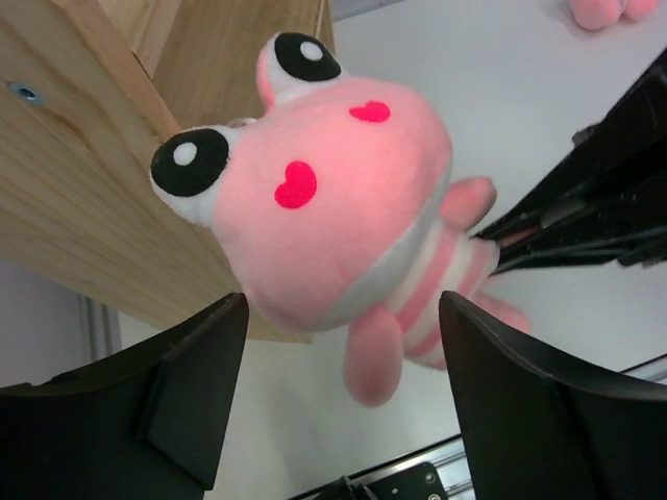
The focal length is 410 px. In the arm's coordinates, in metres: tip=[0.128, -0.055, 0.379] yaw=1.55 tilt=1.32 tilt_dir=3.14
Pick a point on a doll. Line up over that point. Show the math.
Doll: at (335, 218)
Going straight down, the gripper lands at: (341, 302)
Error right in the picture ~ 0.001 m
Error up in the picture ~ 0.020 m
Picture right, in the arm's axes = (cos(yaw), sin(yaw)) = (cos(1.55), sin(1.55)) = (0.021, 1.000)
Picture up, in the arm's axes = (-sin(yaw), cos(yaw)) = (-1.000, 0.021)
Move = error right * picture right + error up * picture up = 0.001 * (0.021, 1.000) + 0.020 * (-1.000, 0.021) = (-0.020, 0.001) m
Goal = tip + move = (0.128, -0.055) + (-0.020, 0.001) = (0.108, -0.054) m
Distance to move = sqrt((-0.020)**2 + 0.001**2) = 0.02002 m
Lined up to begin with (within 0.02 m)? 0.02002 >= 0.02, so no
